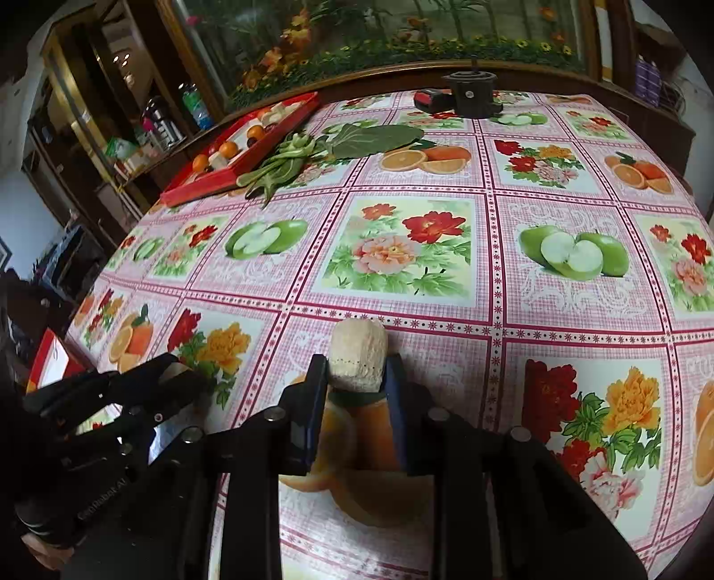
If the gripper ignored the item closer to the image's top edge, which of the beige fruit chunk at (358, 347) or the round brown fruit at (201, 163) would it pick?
the beige fruit chunk
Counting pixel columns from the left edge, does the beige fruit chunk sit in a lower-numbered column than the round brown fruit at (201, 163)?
no
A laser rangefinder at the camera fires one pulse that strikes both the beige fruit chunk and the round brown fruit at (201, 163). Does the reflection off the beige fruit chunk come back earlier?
yes
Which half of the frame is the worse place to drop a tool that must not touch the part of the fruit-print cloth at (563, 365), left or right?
right
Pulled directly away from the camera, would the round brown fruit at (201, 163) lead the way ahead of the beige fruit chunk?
yes
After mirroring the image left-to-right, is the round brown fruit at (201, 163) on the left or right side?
right
